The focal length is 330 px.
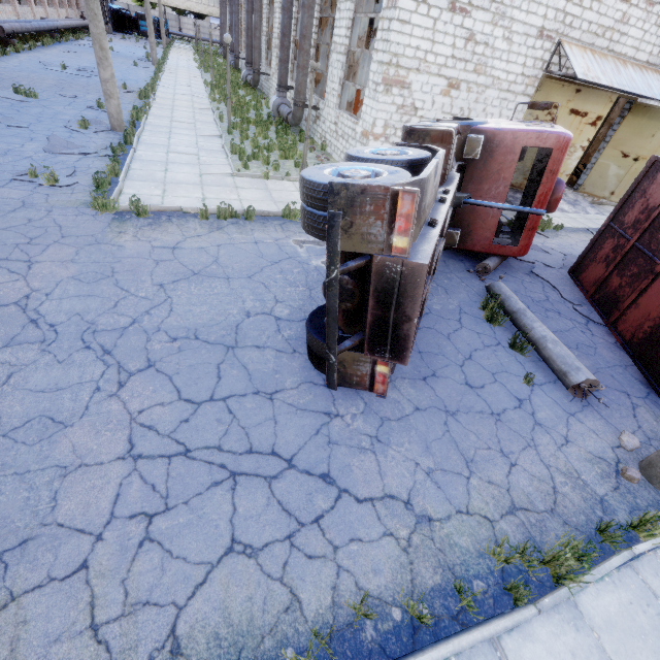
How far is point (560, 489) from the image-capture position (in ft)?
13.7

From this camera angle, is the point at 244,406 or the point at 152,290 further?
the point at 152,290

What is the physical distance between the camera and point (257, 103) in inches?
884

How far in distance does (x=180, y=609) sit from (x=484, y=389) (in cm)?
473

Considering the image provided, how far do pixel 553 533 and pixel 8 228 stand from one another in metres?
10.1

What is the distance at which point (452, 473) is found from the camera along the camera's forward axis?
4.09 metres

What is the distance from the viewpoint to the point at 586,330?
23.9 ft

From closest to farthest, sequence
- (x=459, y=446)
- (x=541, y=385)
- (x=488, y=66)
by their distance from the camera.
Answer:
1. (x=459, y=446)
2. (x=541, y=385)
3. (x=488, y=66)

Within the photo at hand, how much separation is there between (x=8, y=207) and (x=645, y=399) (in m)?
13.0

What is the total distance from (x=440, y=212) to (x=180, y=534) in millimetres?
4927

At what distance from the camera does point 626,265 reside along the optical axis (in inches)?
291

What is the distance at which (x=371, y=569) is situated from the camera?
125 inches

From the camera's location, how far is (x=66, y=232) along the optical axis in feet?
22.0

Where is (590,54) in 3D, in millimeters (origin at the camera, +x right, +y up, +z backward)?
(9450, 10012, -11977)

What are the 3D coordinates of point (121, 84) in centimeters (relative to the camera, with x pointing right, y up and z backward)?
(-1259, 1482, -1989)

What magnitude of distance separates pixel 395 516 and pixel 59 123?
16.6 m

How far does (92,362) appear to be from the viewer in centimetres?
443

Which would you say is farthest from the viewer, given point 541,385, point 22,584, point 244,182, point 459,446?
point 244,182

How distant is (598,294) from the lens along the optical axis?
8008mm

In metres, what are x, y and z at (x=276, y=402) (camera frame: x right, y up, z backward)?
(-0.72, -0.98, -4.45)

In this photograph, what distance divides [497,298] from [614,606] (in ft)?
17.4

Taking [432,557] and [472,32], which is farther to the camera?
[472,32]

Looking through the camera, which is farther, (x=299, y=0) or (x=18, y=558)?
(x=299, y=0)
